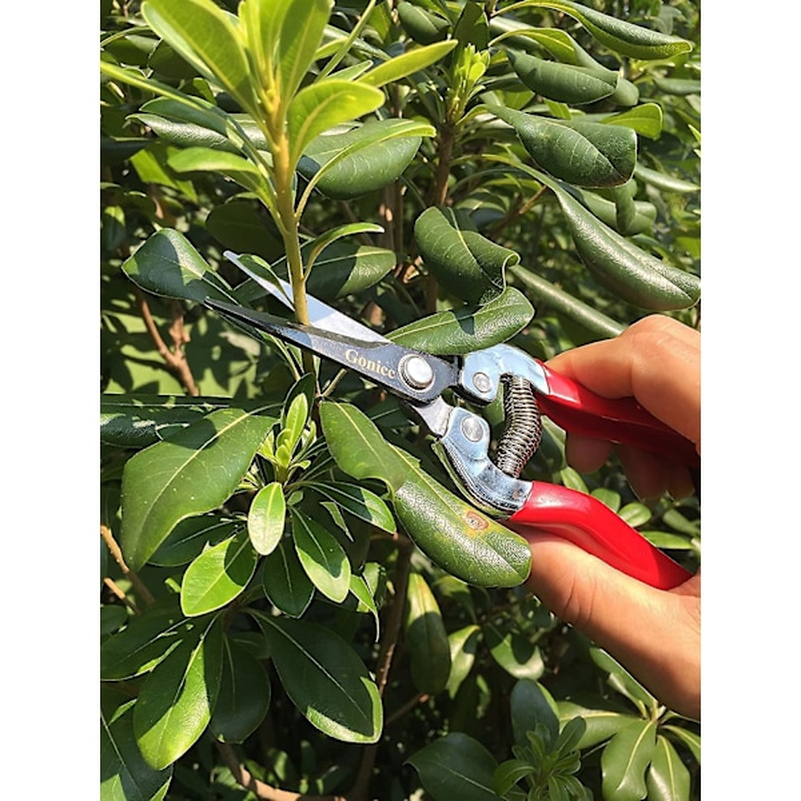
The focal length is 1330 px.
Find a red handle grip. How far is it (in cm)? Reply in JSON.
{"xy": [597, 533], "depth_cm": 42.6}
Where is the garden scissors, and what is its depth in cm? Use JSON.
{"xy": [474, 429], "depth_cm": 42.3}
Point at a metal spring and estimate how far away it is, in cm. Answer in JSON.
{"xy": [518, 426], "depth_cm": 43.3}
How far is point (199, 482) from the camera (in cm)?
34.6
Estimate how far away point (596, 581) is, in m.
0.413
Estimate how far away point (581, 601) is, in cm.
41.4
